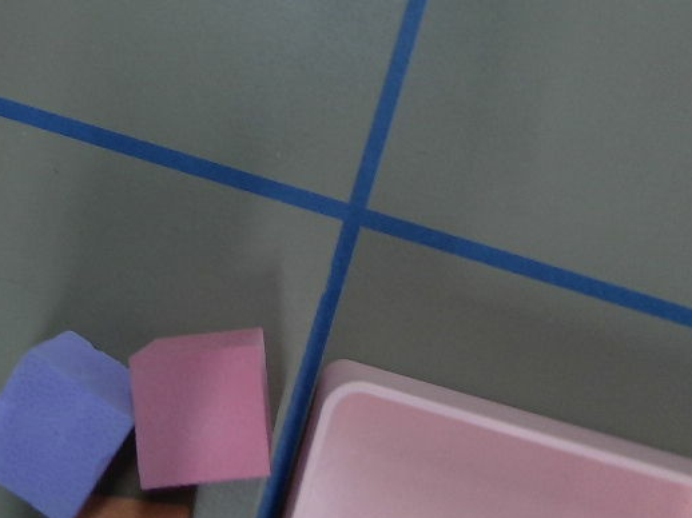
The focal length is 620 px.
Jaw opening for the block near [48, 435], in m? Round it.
0.06

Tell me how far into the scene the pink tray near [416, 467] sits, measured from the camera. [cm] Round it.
34

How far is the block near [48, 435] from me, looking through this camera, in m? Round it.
0.28

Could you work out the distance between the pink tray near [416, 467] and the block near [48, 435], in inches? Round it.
8

